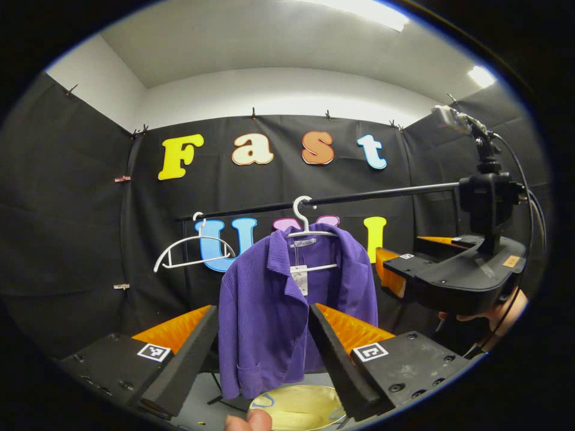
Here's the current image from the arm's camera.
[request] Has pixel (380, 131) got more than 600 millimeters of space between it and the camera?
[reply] Yes
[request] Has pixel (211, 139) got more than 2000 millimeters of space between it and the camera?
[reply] No
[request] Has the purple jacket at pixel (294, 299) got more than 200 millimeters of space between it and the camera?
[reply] Yes
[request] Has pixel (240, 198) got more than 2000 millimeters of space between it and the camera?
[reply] No
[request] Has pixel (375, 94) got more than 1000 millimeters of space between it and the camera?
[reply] Yes
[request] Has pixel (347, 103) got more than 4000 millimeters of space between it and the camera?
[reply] No
